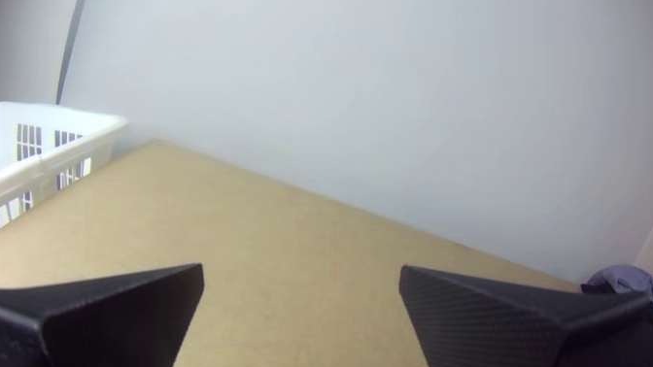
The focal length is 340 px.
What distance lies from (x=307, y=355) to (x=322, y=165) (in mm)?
487

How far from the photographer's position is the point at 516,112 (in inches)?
25.39

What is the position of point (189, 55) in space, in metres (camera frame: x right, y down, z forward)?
(-0.275, -0.264, 0.610)

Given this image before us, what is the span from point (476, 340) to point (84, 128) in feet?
1.941

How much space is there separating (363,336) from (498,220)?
1.969 feet

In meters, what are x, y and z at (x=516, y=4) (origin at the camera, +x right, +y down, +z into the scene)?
(0.419, -0.385, 0.565)

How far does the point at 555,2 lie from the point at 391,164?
565mm

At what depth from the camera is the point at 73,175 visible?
1.019 ft

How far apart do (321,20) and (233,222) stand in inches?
17.21

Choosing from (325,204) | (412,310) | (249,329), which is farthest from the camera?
(325,204)

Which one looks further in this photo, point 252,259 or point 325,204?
point 325,204

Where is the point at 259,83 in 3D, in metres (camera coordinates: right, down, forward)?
(-0.129, -0.198, 0.630)

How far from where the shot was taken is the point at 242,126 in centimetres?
65.7

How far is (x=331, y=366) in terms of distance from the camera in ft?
0.734

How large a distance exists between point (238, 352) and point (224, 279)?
79mm

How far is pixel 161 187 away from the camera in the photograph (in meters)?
0.363

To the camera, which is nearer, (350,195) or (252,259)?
(252,259)

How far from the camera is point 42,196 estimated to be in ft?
0.812

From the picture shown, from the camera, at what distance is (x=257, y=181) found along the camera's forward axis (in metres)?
0.489

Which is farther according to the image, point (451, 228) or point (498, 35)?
point (451, 228)

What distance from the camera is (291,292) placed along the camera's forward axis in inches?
11.35

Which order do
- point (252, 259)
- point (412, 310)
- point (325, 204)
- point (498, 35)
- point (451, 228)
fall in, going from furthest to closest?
point (451, 228), point (498, 35), point (325, 204), point (252, 259), point (412, 310)

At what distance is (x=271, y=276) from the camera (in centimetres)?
30.0
